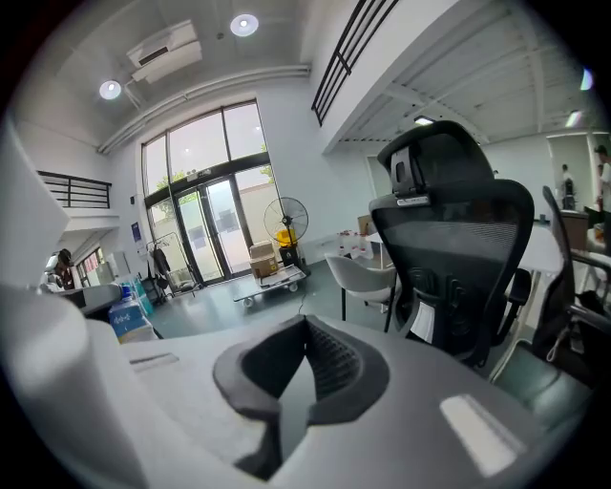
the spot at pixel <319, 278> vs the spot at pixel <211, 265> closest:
the spot at pixel <319, 278>
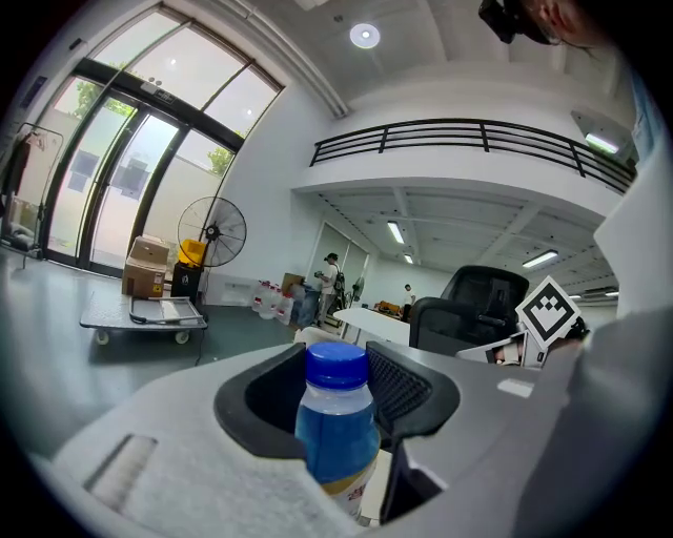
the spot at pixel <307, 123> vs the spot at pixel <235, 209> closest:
the spot at pixel <235, 209>
